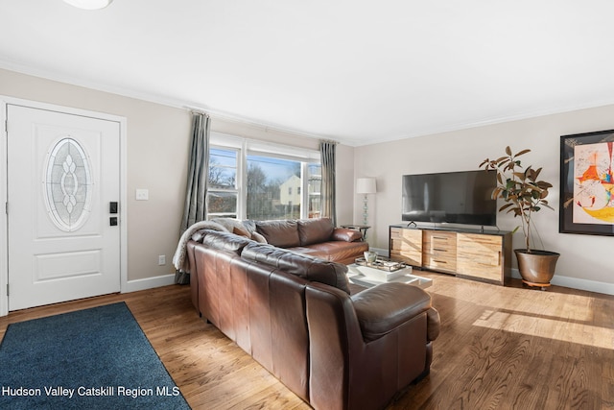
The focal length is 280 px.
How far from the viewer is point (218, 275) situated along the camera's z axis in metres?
2.33

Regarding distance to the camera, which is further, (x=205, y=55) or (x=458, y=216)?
(x=458, y=216)

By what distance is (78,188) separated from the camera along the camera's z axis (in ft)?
10.3

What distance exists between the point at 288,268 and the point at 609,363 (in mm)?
2459

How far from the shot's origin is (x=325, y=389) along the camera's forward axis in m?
1.42

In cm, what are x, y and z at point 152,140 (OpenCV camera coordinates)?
(-198, -82, 362)

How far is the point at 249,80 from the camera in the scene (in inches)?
120

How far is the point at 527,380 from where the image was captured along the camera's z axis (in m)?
1.87

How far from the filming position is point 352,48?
2.41 m

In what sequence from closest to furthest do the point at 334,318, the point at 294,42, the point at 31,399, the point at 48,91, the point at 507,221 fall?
the point at 334,318
the point at 31,399
the point at 294,42
the point at 48,91
the point at 507,221

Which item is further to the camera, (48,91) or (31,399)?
(48,91)

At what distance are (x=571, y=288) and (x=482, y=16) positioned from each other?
384cm

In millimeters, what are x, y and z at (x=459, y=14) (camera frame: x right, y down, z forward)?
(1047, -1308, 1951)

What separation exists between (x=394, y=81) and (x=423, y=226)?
295 cm

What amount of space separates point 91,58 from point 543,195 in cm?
535

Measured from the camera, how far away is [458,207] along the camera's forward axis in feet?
14.9

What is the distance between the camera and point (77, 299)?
125 inches

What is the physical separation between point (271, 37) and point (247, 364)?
2.49 metres

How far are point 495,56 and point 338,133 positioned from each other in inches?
125

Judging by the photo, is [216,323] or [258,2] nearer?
[258,2]

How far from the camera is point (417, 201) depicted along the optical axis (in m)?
5.02

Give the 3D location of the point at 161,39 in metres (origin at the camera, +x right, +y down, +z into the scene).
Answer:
(-1.18, -1.34, 2.31)

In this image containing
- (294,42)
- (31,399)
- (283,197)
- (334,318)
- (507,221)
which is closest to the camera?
(334,318)
